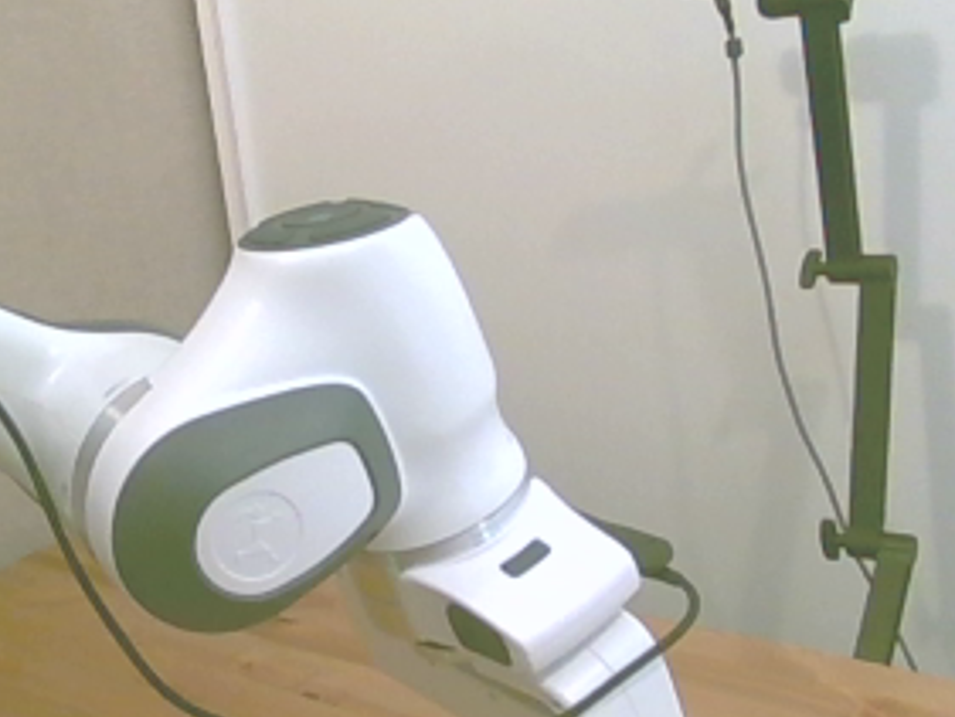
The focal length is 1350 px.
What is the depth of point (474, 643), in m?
0.527
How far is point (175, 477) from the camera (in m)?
0.465
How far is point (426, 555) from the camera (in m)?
0.531
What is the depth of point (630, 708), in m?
0.510
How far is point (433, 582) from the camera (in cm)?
52.7
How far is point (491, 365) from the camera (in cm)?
53.2
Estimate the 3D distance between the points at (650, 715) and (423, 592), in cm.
9.8
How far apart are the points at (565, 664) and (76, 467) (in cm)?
20.0
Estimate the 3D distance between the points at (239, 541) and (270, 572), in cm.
1.7
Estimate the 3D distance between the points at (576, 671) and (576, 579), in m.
0.034
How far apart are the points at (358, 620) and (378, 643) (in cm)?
1.6
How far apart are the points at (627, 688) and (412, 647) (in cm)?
13.9
